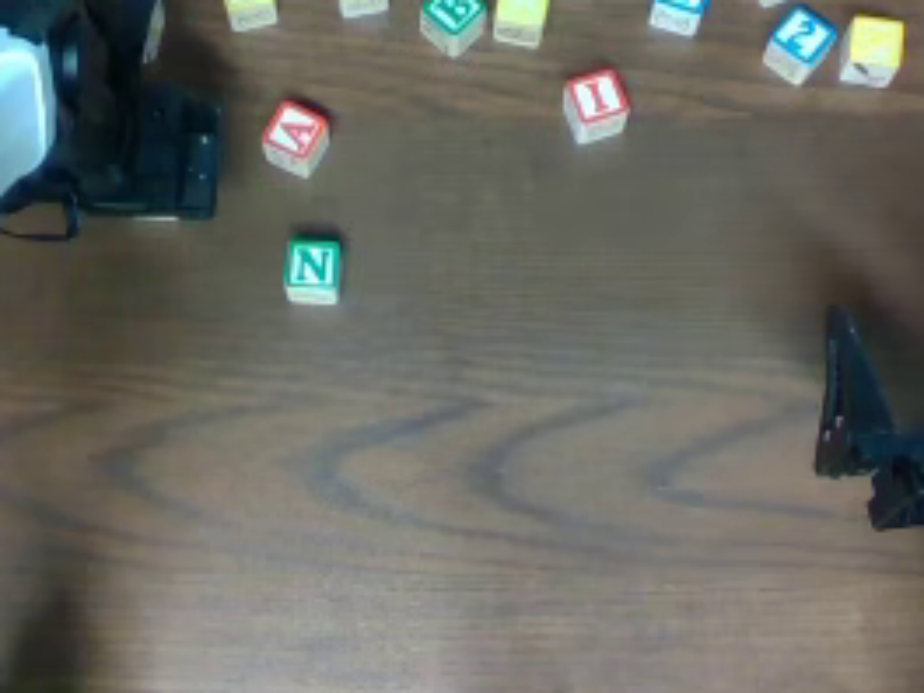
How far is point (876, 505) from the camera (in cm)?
73.5
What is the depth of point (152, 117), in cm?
83.6
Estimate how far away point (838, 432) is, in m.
0.75
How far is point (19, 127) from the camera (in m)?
0.63
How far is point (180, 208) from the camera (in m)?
0.85
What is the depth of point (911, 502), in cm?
70.5
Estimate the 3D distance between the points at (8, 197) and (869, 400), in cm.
44.1
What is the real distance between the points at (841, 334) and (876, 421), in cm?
5.6
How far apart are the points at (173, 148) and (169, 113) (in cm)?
1.9
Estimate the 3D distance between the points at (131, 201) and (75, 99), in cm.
15.0
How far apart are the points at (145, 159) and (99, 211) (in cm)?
3.8
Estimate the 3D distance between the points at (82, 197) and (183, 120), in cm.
6.6
